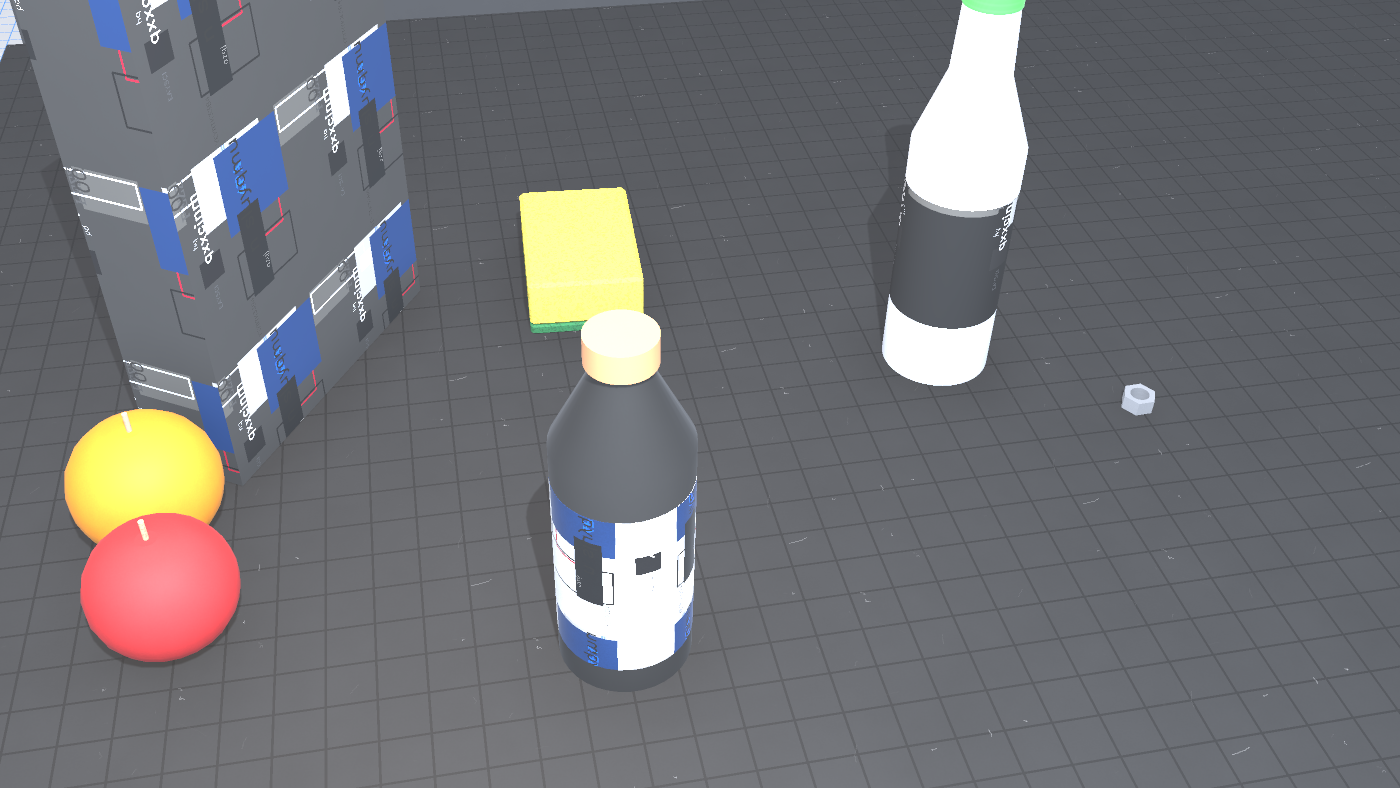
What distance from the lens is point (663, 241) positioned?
34.82 inches

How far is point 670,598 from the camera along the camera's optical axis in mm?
583

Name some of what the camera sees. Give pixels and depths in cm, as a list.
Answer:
- nut [1138, 399]: 76.1 cm

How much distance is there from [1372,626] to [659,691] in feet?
1.10

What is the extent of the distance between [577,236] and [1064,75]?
462mm

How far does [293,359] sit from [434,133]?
313 mm

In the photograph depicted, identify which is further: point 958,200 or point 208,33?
point 958,200

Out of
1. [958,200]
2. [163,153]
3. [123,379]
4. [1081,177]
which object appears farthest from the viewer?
[1081,177]

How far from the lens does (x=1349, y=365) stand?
31.61 inches

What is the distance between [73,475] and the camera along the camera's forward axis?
2.070 ft

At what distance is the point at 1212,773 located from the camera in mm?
585

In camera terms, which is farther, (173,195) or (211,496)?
(211,496)

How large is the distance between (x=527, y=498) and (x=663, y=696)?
5.58 inches

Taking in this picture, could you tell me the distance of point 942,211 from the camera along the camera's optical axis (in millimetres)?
710

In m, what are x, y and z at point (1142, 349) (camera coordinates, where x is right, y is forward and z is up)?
(0.258, 0.810, 0.026)

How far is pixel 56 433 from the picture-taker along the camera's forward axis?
731 millimetres

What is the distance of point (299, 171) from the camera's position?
683 mm

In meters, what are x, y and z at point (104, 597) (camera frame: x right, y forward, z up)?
(-0.249, 0.580, -0.085)
